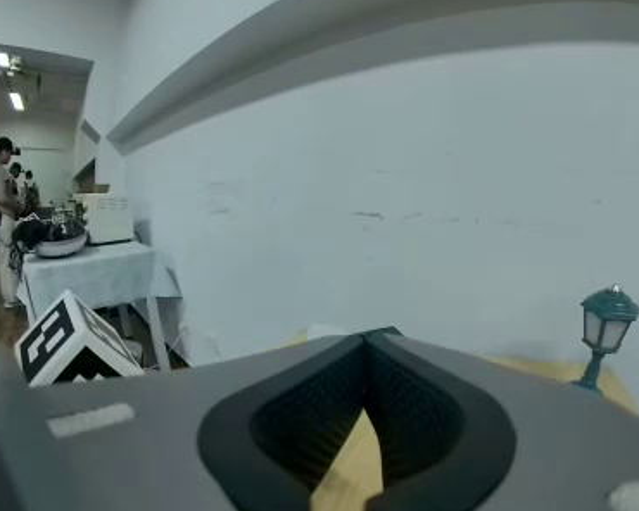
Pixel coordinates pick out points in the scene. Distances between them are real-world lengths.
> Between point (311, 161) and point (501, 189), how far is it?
45.1 centimeters.
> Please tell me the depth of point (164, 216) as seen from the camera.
130.4 centimeters.
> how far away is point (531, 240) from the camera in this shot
37.4 centimeters.
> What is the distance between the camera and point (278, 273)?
80.0 centimeters.
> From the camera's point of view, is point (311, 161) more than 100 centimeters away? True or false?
False.
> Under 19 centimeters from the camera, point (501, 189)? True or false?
False.
